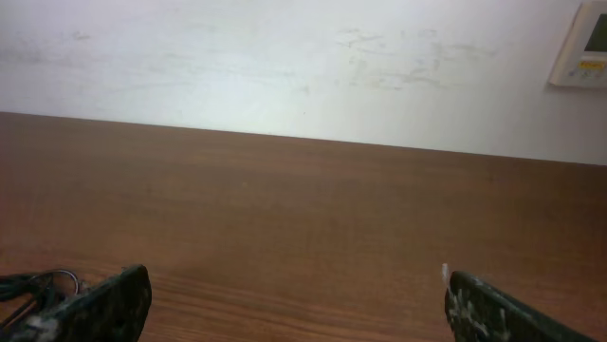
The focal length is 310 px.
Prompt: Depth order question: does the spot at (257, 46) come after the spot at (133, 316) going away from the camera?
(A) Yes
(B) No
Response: A

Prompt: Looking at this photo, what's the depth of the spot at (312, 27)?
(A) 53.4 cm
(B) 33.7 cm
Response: A

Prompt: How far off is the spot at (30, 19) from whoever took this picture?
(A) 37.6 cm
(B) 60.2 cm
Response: B

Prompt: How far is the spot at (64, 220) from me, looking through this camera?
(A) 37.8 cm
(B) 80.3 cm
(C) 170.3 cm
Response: A

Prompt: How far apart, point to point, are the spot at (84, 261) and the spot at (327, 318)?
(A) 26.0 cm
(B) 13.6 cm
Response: A

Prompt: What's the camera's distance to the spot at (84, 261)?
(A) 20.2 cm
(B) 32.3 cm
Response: B

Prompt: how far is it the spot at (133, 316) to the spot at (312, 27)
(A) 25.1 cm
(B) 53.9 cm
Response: B

